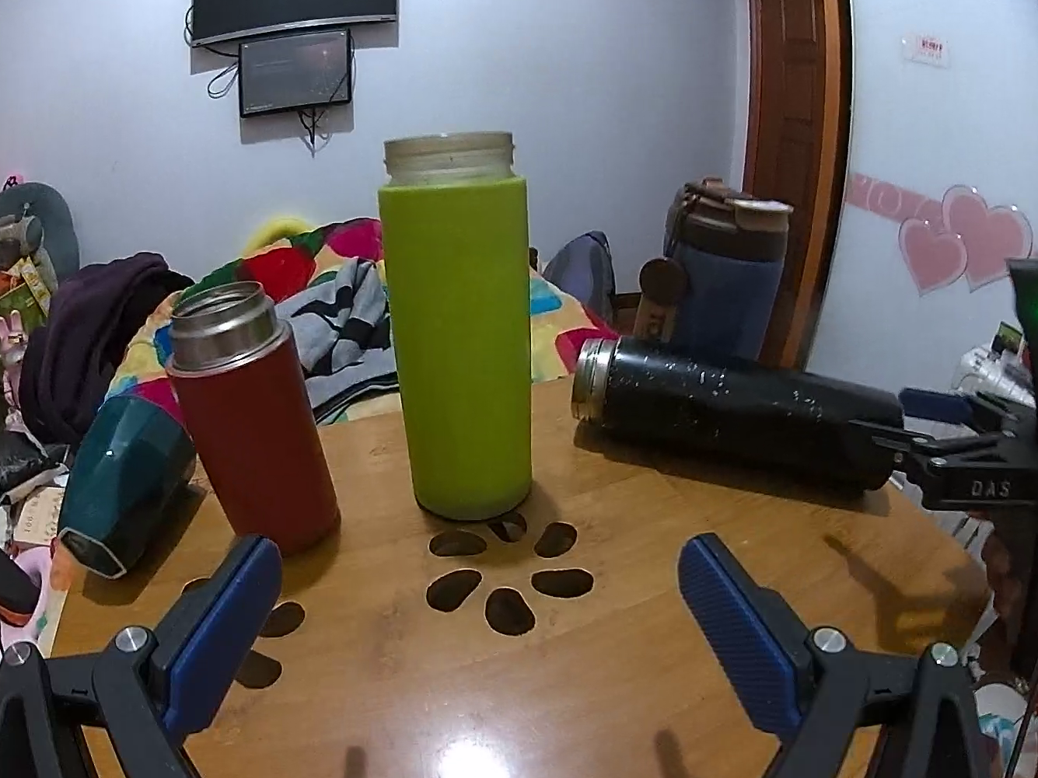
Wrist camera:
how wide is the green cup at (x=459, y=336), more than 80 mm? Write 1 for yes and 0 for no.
0
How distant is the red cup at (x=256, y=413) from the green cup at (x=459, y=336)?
89 mm or so.
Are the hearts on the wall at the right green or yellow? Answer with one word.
Pink
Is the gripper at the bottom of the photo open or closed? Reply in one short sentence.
The gripper is open.
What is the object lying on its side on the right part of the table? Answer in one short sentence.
It is a black bottle with a metal neck.
